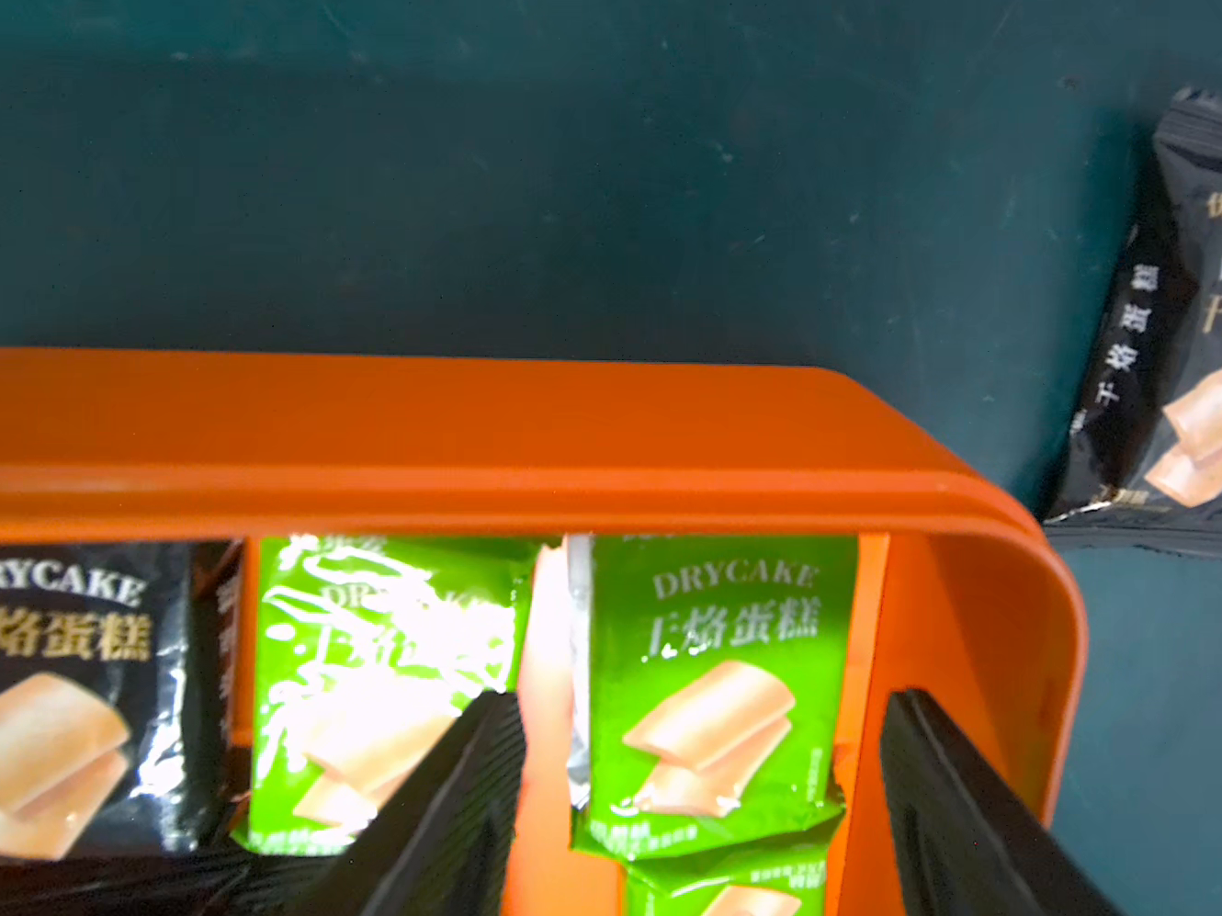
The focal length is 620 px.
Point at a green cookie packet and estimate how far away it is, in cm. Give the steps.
Position in the image: (740, 894)
Endpoints: (627, 882), (825, 882)
Apparent span = 825 - 627 = 198 px
Actual span ≈ 4.4 cm
Depth = focal length * actual span / apparent span = 620 * 4.4 / 198 = 13.8 cm
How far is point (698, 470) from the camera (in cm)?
7.5
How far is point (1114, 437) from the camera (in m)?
0.131
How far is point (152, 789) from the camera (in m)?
0.109
